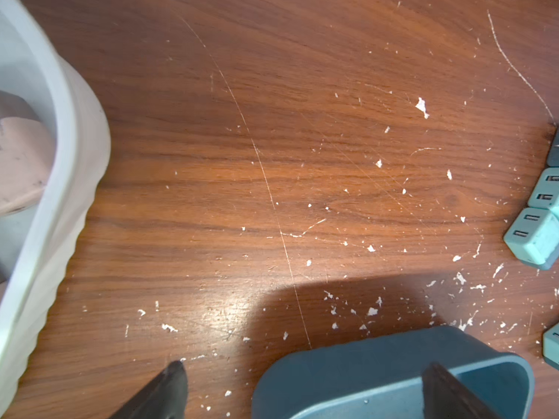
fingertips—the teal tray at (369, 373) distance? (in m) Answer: 0.109 m
